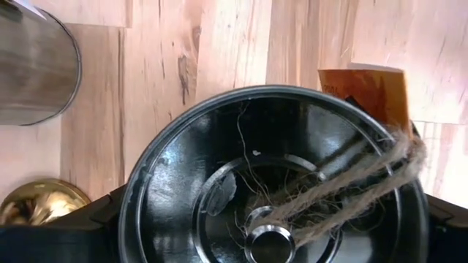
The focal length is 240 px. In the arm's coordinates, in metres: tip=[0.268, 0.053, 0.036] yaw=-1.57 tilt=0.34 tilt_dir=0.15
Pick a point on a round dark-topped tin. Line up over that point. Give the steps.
Round dark-topped tin: pixel (270, 183)
Spot straight below the gripper: (261, 171)
Error right in the image ~ 0.001 m
Error up in the image ~ 0.004 m
Image right, in the arm's axes = (cos(yaw), sin(yaw)) = (cos(-1.57), sin(-1.57)) = (0.001, -1.000)
Image up, in the arm's axes = (-sin(yaw), cos(yaw)) = (1.000, 0.001)
Move = error right * image right + error up * image up = 0.001 * (0.001, -1.000) + 0.004 * (1.000, 0.001) = (0.004, -0.001) m
New position = tip + move = (0.268, 0.053) + (0.004, -0.001) = (0.272, 0.052) m
Length of the move = sqrt(0.004**2 + (-0.001)**2) = 0.004 m
Lined up to begin with (within 0.02 m)? 0.004 < 0.02, so yes
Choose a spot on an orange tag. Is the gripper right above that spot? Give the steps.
Orange tag: pixel (365, 90)
Spot straight below the gripper: (261, 171)
Error right in the image ~ 0.034 m
Error up in the image ~ 0.033 m
Image right, in the arm's axes = (cos(yaw), sin(yaw)) = (cos(-1.57), sin(-1.57)) = (0.001, -1.000)
Image up, in the arm's axes = (-sin(yaw), cos(yaw)) = (1.000, 0.001)
Move = error right * image right + error up * image up = 0.034 * (0.001, -1.000) + 0.033 * (1.000, 0.001) = (0.033, -0.034) m
New position = tip + move = (0.268, 0.053) + (0.033, -0.034) = (0.301, 0.019) m
Length of the move = sqrt(0.033**2 + (-0.034)**2) = 0.047 m
Lined up (within 0.02 m)? 0.047 >= 0.02, so no
